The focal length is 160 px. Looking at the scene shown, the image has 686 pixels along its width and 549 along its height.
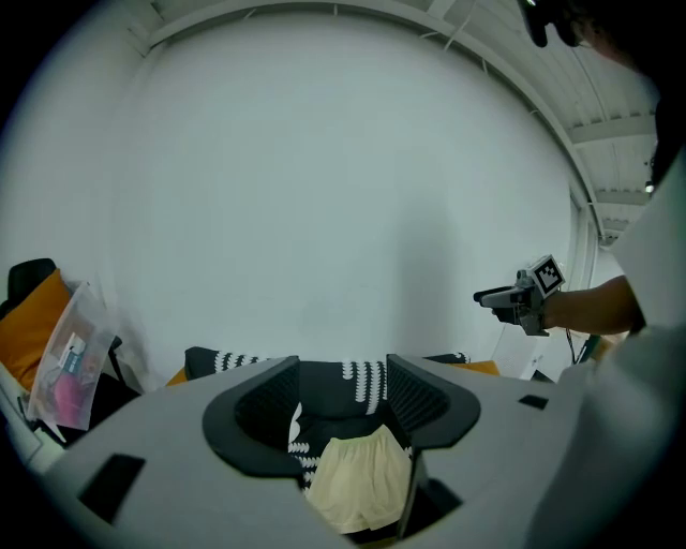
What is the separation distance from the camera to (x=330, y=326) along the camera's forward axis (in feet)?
2.193

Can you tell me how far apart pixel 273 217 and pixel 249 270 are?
22.8 centimetres

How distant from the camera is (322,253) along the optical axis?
1.980 feet

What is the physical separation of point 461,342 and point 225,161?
148.7cm

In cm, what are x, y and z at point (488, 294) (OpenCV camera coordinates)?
(33.1, 4.2, 29.8)

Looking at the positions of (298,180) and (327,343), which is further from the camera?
(327,343)

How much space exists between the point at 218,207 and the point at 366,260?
2.051ft

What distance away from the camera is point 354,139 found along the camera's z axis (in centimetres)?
52.9

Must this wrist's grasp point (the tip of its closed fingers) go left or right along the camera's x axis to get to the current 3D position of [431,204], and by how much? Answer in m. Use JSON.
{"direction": "right", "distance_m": 0.372}

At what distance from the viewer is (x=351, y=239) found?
1.993 feet

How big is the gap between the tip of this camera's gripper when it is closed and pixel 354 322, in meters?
0.588

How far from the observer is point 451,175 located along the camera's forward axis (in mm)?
604

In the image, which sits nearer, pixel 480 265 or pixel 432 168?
pixel 432 168

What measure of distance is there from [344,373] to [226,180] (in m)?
0.951

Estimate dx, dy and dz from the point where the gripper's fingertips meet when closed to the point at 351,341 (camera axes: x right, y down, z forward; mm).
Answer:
(24, 241, 586)

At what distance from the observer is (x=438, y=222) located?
0.640 m

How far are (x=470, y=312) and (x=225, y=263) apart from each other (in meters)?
1.226

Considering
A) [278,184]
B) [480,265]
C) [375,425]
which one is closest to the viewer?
[278,184]

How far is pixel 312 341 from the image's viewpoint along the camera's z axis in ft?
2.206

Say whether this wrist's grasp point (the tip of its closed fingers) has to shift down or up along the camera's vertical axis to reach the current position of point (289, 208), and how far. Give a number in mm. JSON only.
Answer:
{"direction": "up", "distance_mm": 303}

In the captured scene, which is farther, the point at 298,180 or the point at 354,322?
the point at 354,322

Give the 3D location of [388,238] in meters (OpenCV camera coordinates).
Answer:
(0.178, -0.151, 0.626)

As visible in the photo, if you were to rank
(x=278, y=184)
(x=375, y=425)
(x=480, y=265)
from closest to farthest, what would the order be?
1. (x=278, y=184)
2. (x=375, y=425)
3. (x=480, y=265)

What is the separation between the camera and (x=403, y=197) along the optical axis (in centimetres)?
60.1

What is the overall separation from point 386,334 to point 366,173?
695 mm

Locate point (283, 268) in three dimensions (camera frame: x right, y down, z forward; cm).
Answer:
(-23.1, -2.9, 59.5)

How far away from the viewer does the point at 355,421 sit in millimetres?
633
